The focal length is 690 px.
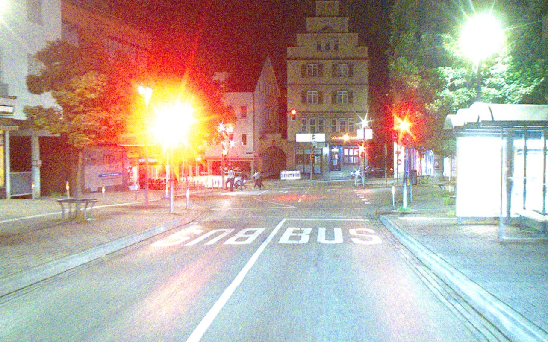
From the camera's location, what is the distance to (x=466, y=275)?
9042mm

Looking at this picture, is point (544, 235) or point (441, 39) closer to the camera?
point (544, 235)

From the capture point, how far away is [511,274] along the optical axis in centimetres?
893

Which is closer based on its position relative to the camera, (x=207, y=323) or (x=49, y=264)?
(x=207, y=323)

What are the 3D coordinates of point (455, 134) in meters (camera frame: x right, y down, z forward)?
(4.77, -0.92, 17.86)

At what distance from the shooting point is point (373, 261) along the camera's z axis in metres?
11.8

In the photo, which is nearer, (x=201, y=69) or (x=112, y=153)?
(x=112, y=153)

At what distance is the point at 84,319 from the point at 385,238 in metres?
9.51

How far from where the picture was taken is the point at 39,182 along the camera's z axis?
36.4m

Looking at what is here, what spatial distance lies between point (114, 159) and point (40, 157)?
1030cm

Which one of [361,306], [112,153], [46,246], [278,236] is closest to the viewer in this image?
[361,306]

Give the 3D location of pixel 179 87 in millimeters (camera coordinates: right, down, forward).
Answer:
(-6947, -5859, 51825)

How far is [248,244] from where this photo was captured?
14645mm

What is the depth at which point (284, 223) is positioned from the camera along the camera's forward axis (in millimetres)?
19812

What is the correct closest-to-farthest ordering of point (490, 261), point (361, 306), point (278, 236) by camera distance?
point (361, 306) → point (490, 261) → point (278, 236)

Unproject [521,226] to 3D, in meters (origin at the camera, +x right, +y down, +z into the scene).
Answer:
(5.92, 1.28, 16.12)

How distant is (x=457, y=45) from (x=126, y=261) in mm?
12170

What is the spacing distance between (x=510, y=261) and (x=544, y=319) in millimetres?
4299

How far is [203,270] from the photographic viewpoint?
35.8 feet

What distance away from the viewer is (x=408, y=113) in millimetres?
22397

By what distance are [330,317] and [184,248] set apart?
24.3 ft

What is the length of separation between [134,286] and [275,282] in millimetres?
1907

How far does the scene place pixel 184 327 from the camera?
22.3ft
